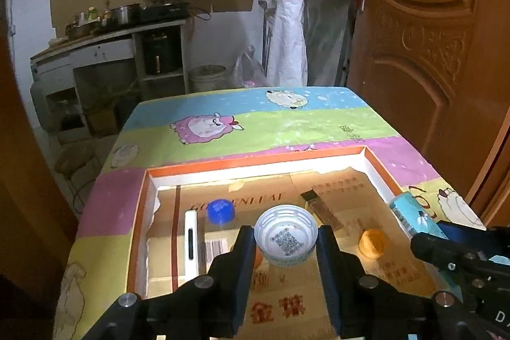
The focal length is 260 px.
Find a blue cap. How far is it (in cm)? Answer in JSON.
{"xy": [219, 210], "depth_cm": 26.4}
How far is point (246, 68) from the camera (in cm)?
130.7
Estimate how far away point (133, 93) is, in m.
1.526
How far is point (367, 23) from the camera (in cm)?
93.4
